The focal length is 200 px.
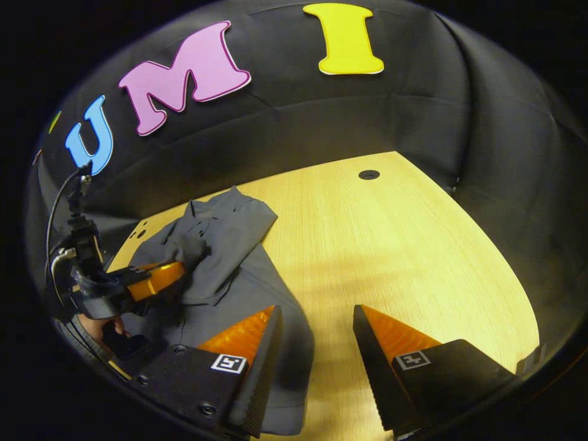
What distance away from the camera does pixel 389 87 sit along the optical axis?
1.142 feet

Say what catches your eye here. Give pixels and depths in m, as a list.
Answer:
- bare table (408, 244): 0.251 m
- shirt (230, 264): 0.307 m
- tabletop (369, 174): 0.448 m

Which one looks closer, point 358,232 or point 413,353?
point 413,353

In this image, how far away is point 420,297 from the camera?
0.181 metres

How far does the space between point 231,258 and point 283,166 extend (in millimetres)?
371

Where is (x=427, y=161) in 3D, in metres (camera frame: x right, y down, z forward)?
(0.406, -0.213, 0.481)

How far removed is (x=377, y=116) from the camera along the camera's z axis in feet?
1.401

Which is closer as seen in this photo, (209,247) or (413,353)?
(413,353)

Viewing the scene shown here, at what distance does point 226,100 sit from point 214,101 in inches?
1.31

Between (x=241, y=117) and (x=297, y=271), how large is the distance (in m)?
0.426

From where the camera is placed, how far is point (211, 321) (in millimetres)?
244

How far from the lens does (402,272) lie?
0.719 ft

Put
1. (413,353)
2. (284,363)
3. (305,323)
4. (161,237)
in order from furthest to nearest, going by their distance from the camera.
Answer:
(161,237), (305,323), (284,363), (413,353)

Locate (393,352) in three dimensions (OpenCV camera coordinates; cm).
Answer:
(4.8, 7.5, 6.8)

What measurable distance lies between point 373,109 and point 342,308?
51.8 cm

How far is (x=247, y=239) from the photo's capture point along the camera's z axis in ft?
1.109

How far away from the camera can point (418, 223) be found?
276 millimetres

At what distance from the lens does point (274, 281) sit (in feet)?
0.883
